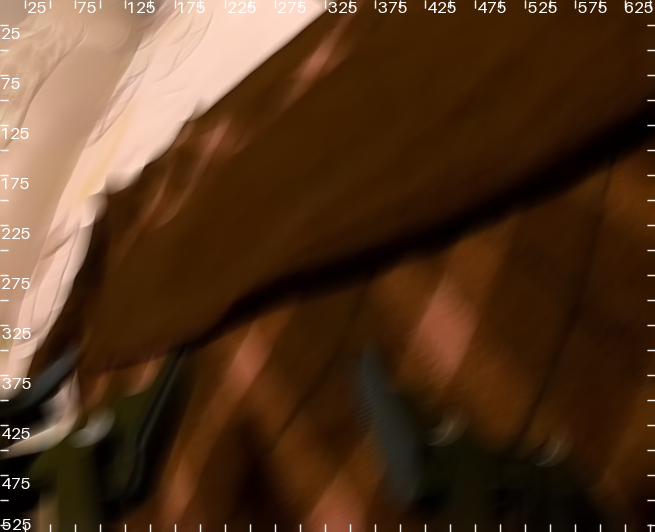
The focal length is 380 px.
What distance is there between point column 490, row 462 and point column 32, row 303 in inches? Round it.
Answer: Just about 33 in.
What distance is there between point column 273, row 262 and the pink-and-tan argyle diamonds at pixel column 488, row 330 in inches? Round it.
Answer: My estimate is 4 in.
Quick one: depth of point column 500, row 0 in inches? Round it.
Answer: Its depth is about 5 in.
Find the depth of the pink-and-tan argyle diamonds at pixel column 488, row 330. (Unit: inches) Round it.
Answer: Somewhere near 4 in.
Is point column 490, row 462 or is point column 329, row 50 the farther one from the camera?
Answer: Farther: point column 329, row 50
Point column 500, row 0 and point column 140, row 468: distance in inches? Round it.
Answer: Close to 9 in.
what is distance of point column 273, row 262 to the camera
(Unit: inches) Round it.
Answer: Looks like 6 in.
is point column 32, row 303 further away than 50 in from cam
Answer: No.
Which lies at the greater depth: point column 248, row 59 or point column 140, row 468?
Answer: Point column 248, row 59 is deeper.
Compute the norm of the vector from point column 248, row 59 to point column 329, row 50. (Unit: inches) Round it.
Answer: Roughly 6 in.
